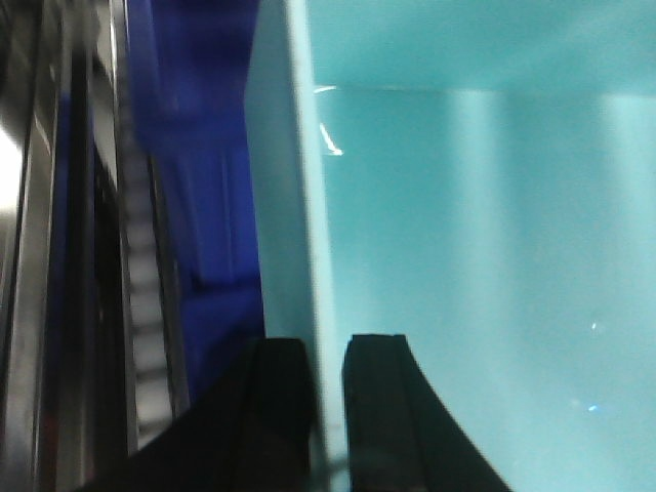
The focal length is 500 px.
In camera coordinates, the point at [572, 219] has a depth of 0.24 m.
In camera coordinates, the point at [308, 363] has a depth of 0.10 m.
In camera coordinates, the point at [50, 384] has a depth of 0.36 m.
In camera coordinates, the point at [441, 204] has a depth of 0.22 m.
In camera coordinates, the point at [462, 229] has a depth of 0.22 m.
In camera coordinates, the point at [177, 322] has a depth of 0.42 m.
